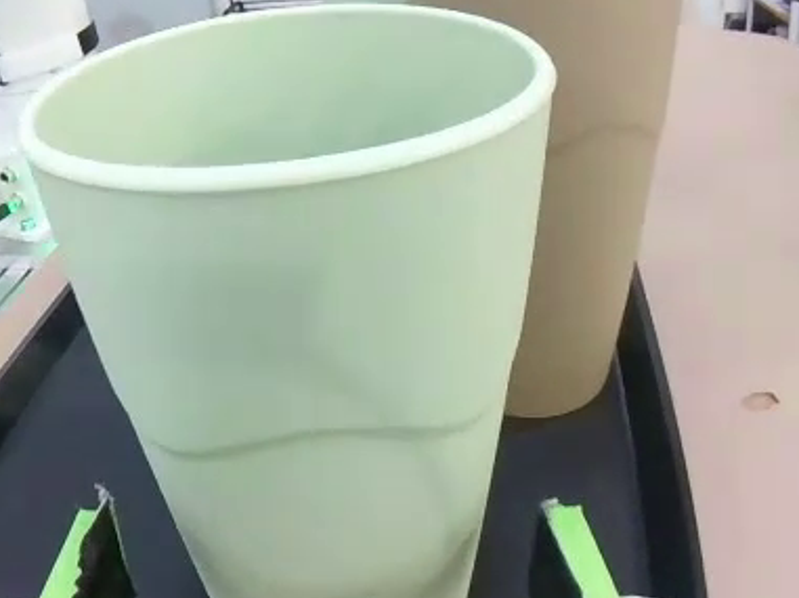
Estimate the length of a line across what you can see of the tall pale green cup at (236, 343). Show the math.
Real span ≈ 6.8 cm
Endpoints: (89, 325), (507, 378)
Apparent span = √((507 - 89)² + (378 - 325)²) = 421 px
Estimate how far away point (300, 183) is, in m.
0.084
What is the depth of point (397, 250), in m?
0.092
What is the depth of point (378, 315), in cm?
9.8
